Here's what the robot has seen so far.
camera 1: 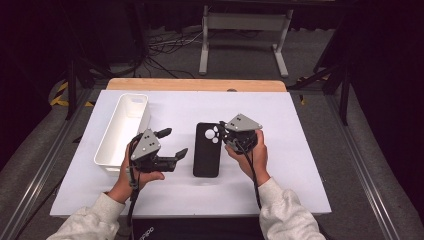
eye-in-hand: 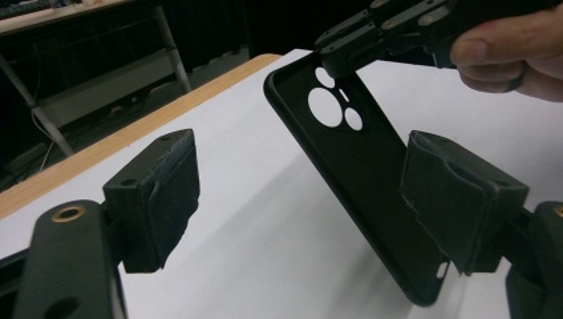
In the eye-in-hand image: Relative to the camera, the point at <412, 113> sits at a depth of 38.0 cm.
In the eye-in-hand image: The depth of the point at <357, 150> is 19.0 cm.
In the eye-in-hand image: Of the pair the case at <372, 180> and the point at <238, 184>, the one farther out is the point at <238, 184>.
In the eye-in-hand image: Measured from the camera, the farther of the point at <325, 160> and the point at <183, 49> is the point at <183, 49>.
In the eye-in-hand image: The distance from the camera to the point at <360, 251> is 23.7 cm.
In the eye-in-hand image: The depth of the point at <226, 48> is 250.8 cm.
